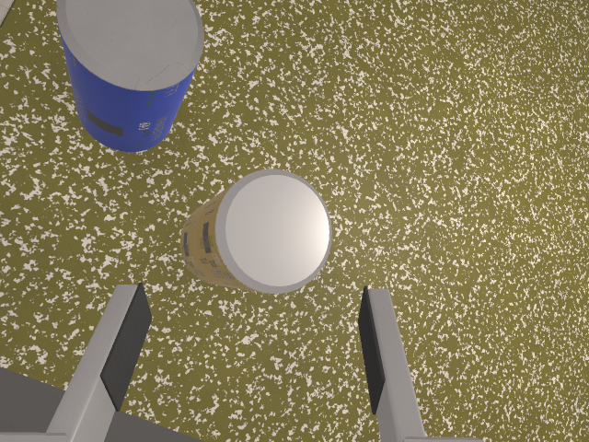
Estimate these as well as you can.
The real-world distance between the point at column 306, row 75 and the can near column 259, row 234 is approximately 8.6 inches.
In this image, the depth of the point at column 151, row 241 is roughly 11.8 inches.
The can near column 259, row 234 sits 8.1 inches from the camera.
